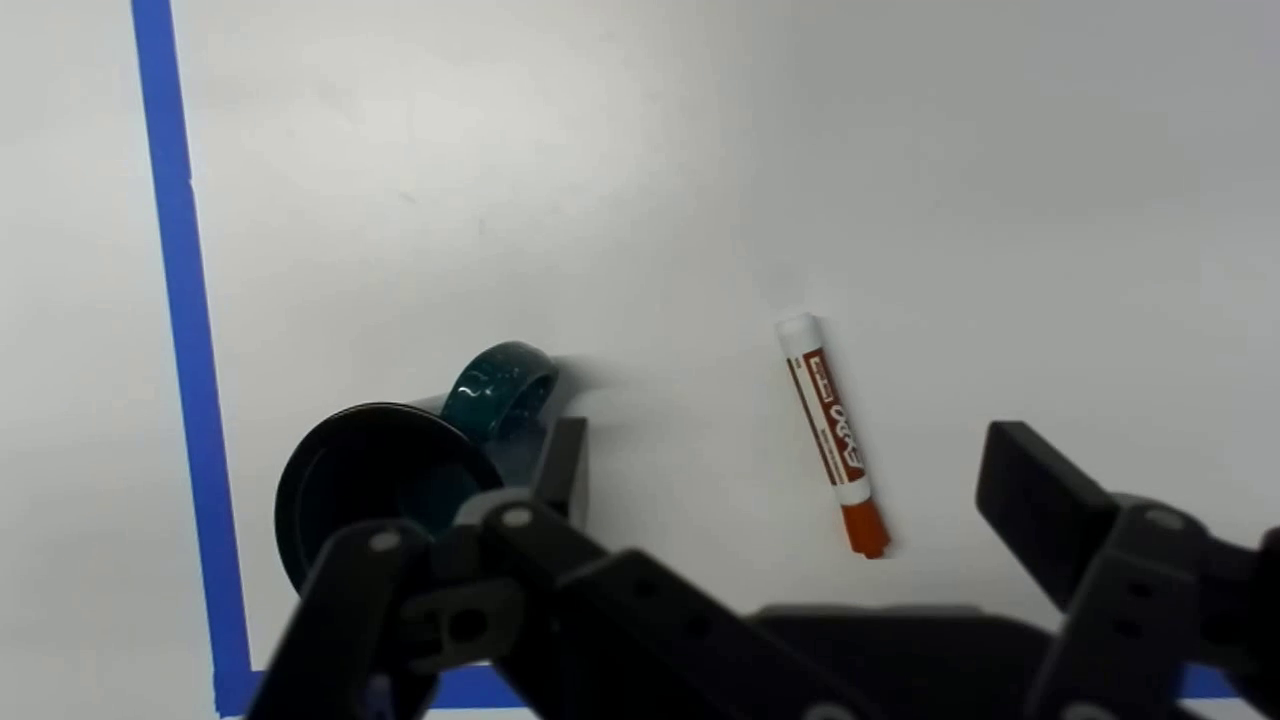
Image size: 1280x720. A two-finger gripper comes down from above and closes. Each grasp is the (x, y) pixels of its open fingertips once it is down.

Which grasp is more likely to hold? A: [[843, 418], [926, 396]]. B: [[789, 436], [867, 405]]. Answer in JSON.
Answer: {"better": "B", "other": "finger_hits_object"}

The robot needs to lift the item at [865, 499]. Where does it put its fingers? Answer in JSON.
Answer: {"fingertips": [[796, 454], [874, 429]]}

